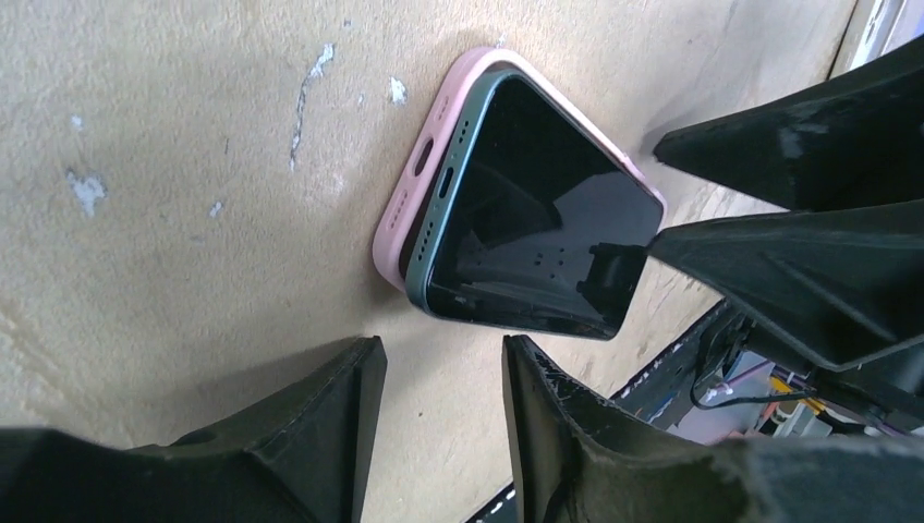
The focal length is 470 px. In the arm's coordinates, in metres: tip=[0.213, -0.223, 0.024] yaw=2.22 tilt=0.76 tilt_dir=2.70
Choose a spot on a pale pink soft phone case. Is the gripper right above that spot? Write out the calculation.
Pale pink soft phone case: pixel (409, 195)
Where the gripper would land: (411, 318)
Offset right in the picture ≈ -0.005 m
Offset up in the picture ≈ 0.049 m
Picture right, in the arm's axes = (cos(yaw), sin(yaw)) = (cos(2.22), sin(2.22)) = (-0.605, 0.797)
Picture up, in the arm's axes = (-sin(yaw), cos(yaw)) = (-0.797, -0.605)
Move = offset right × picture right + offset up × picture up = -0.005 × (-0.605, 0.797) + 0.049 × (-0.797, -0.605) = (-0.036, -0.034) m
New position = tip + move = (0.213, -0.223) + (-0.036, -0.034) = (0.177, -0.257) m
Length of the move = √((-0.036)² + (-0.034)²) = 0.050 m
Lined up (within 0.02 m)? 0.050 ≥ 0.02, so no
